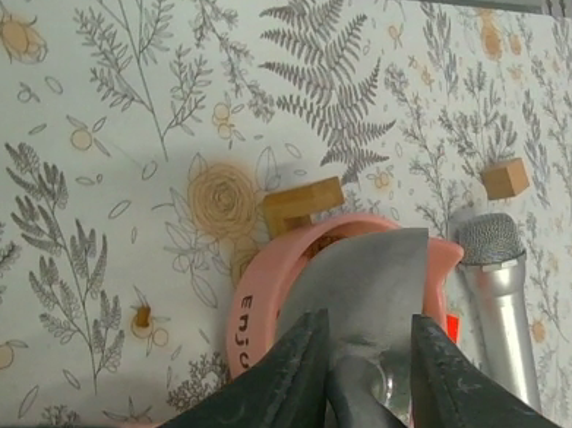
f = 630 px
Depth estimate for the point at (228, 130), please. 34.9 cm
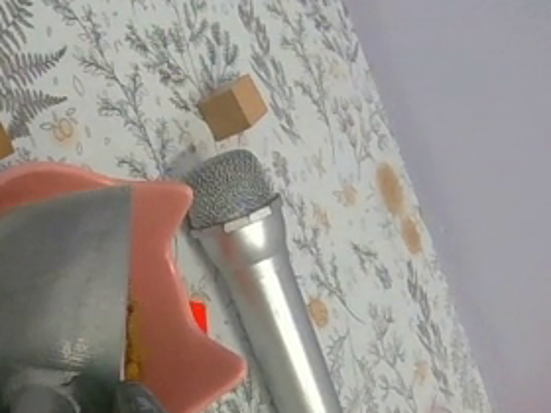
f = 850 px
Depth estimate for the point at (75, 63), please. 41.9 cm
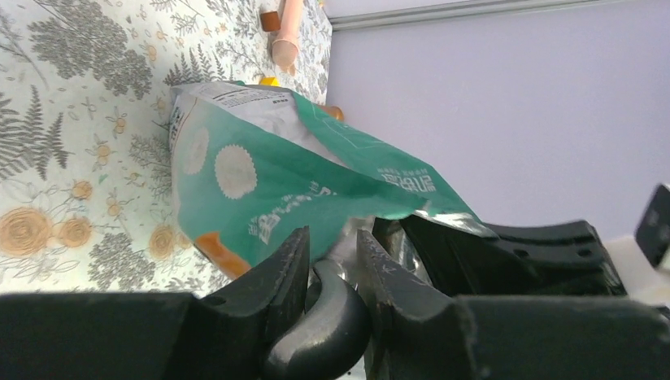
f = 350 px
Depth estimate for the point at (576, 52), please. 79.5 cm
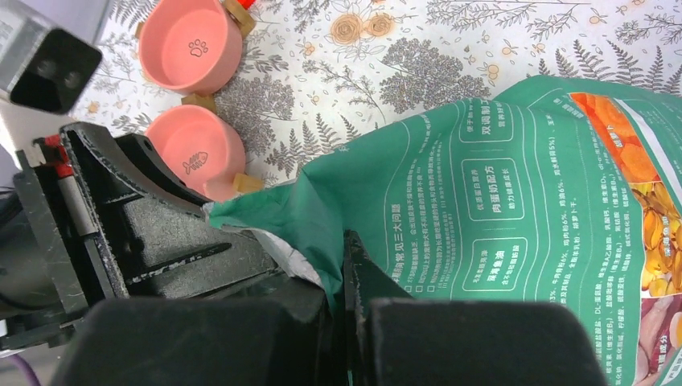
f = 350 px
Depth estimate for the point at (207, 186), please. 36.6 cm
